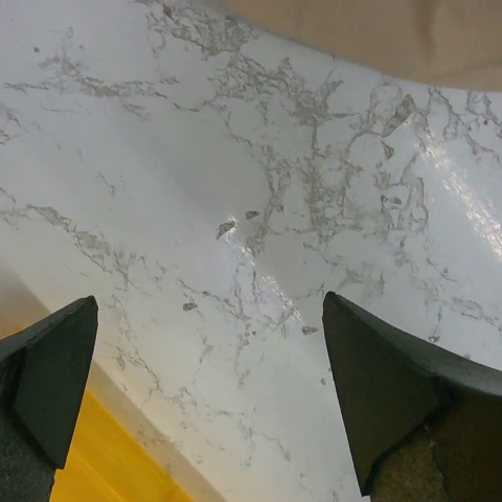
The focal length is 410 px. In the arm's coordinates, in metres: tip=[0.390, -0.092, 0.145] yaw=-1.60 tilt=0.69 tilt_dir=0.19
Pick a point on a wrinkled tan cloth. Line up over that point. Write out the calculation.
Wrinkled tan cloth: pixel (469, 44)
Going straight down, the gripper lands at: (245, 240)
Offset right in the picture ~ 0.126 m
Offset up in the picture ~ 0.117 m
Picture right, in the arm's axes = (cos(yaw), sin(yaw)) = (cos(-1.60), sin(-1.60)) = (-0.029, -1.000)
Picture up, in the arm's axes = (-sin(yaw), cos(yaw)) = (1.000, -0.029)
Move = offset right * picture right + offset up * picture up = 0.126 * (-0.029, -1.000) + 0.117 * (1.000, -0.029) = (0.113, -0.129) m
Target = tip + move = (0.390, -0.092) + (0.113, -0.129) = (0.503, -0.221) m
Length of the move = sqrt(0.113**2 + (-0.129)**2) = 0.171 m
Lined up already (within 0.02 m)? 0.171 >= 0.02, so no
